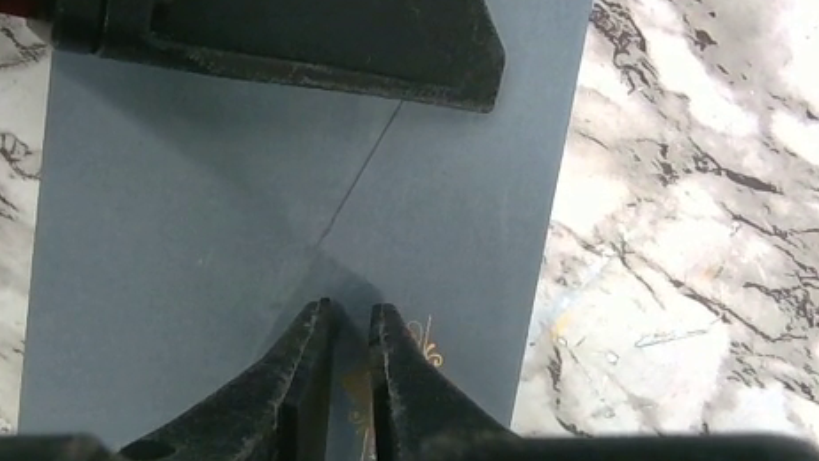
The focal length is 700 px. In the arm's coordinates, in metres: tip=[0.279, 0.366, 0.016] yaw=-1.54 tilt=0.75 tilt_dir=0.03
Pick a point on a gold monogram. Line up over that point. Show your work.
Gold monogram: pixel (358, 398)
Where the gripper would land: (351, 316)
Error right in the image ~ 0.000 m
Error up in the image ~ -0.019 m
Image right, in the arm's axes = (cos(yaw), sin(yaw)) = (cos(-1.54), sin(-1.54)) = (0.031, -1.000)
Image up, in the arm's axes = (-sin(yaw), cos(yaw)) = (1.000, 0.031)
Move = error right * image right + error up * image up = 0.000 * (0.031, -1.000) + (-0.019) * (1.000, 0.031) = (-0.019, -0.001) m
Target = tip + move = (0.279, 0.366) + (-0.019, -0.001) = (0.260, 0.365) m
Distance to move = sqrt((-0.019)**2 + (-0.001)**2) = 0.019 m
Lined up to begin with (within 0.02 m)? 0.019 < 0.02, so yes
